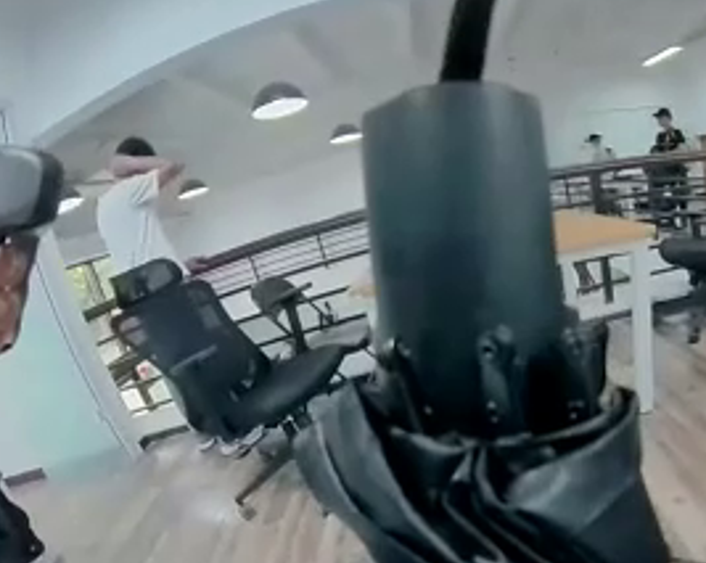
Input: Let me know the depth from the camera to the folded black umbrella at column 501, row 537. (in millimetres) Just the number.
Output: 59
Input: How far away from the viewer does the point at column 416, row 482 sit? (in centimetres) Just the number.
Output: 7.0
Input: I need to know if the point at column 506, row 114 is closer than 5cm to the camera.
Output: no
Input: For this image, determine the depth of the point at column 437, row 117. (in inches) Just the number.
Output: 3.2
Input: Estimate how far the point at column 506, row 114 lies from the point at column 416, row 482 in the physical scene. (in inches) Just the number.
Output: 3.0
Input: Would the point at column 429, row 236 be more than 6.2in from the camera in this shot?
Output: no
